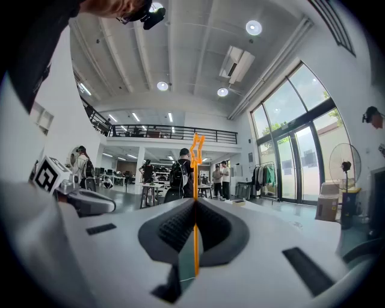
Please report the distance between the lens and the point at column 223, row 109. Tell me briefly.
Maybe 19.3 ft.
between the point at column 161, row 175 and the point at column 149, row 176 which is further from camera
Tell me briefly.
The point at column 161, row 175 is more distant.
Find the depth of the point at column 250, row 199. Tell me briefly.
11.5 ft or so.
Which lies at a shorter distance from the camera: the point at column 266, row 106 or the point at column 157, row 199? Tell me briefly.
That's the point at column 157, row 199.
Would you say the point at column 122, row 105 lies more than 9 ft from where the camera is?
Yes
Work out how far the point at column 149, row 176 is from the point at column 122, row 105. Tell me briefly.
It's about 19.0 ft.
